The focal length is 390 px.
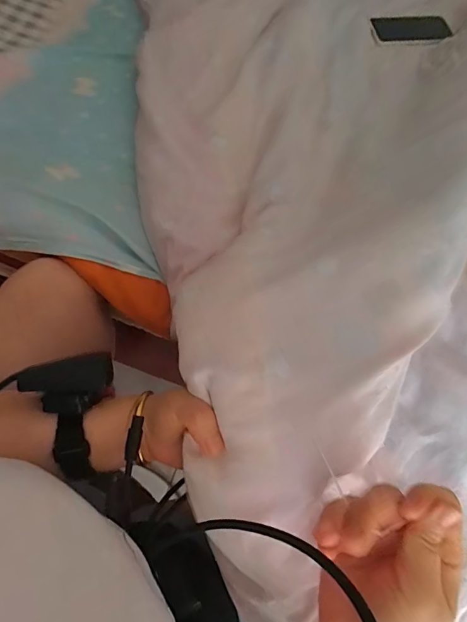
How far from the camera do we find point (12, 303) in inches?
17.67

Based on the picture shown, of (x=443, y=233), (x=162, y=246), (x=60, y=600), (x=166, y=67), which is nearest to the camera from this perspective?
(x=60, y=600)

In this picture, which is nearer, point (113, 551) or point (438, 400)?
point (113, 551)

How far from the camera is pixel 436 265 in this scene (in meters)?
0.359

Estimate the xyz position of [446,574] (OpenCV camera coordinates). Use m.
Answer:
(0.121, 0.149, 0.223)

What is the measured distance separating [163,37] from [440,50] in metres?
0.492

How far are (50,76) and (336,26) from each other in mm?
525

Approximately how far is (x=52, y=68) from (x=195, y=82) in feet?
0.830

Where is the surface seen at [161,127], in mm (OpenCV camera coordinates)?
(-108, -274, 588)

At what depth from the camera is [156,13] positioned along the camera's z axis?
71.1 centimetres

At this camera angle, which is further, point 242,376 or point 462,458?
point 462,458

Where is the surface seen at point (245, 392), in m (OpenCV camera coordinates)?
(0.008, 0.056, 0.272)

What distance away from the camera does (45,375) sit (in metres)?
0.317

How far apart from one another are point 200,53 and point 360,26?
0.341 metres

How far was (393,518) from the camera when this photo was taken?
0.227 m

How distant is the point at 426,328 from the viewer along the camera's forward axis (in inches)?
12.80

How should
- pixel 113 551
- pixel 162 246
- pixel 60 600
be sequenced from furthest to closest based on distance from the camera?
pixel 162 246 > pixel 113 551 > pixel 60 600

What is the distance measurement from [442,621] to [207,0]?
34.85 inches

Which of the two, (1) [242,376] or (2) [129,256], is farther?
(2) [129,256]

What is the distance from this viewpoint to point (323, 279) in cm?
32.7

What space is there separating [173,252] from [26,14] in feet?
2.086

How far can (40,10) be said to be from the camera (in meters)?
0.756

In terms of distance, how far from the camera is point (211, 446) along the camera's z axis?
0.279m
